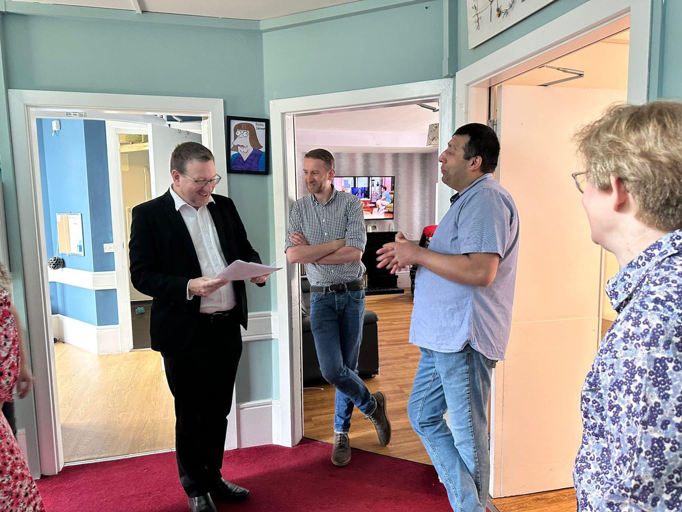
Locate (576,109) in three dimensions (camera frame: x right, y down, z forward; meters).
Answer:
(1.12, -0.69, 2.27)

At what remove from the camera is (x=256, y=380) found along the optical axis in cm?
294

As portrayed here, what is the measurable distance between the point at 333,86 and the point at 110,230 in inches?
133

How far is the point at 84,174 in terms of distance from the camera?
4.89 meters

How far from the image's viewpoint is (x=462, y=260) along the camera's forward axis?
163cm

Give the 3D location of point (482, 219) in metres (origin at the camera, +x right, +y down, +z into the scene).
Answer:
(0.48, -0.13, 1.63)

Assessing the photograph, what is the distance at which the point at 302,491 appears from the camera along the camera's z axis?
2.44 meters

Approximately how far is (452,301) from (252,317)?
1.51 meters

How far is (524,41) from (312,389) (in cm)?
302

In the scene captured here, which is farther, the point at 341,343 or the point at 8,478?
the point at 341,343

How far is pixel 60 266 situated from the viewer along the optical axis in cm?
534

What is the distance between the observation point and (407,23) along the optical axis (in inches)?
97.3

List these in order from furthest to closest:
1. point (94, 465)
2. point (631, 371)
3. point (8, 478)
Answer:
point (94, 465) > point (8, 478) > point (631, 371)

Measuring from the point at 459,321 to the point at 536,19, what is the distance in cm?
117

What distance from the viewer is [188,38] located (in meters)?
2.65

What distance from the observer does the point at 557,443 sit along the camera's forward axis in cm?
240

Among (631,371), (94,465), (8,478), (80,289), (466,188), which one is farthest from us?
(80,289)

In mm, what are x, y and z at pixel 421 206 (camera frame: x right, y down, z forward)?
(1627, -1006, 9688)

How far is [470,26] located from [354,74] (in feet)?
2.21

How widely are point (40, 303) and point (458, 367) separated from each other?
2.19 meters

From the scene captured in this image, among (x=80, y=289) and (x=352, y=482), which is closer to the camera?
(x=352, y=482)

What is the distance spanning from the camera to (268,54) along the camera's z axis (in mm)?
2770
